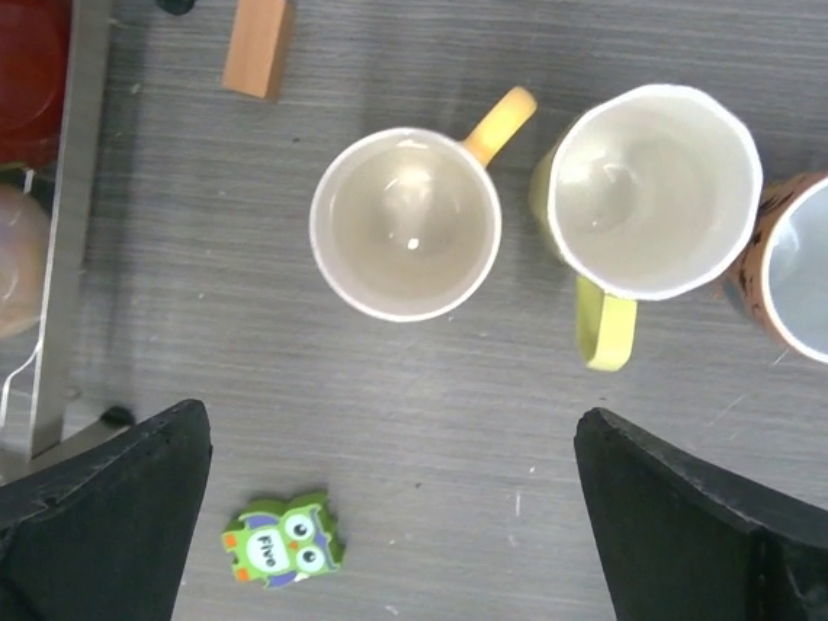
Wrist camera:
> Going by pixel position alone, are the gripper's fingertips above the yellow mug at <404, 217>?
no
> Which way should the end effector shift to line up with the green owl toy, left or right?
left
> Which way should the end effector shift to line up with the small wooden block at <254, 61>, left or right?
left
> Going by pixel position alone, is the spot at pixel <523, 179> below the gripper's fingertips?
no
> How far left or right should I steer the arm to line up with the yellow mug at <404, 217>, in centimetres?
right 0.4
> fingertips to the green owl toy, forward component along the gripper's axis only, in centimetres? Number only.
7.7
